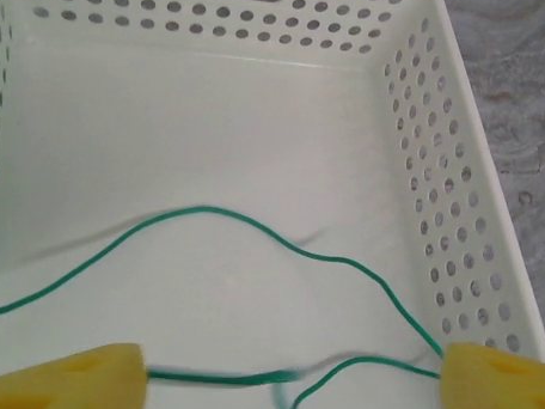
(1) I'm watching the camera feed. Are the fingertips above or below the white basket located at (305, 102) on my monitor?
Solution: Below
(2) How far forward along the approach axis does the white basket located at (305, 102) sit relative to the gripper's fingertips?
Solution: 0.247 metres
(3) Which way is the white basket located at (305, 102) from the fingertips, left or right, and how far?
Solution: Right by 0.009 metres
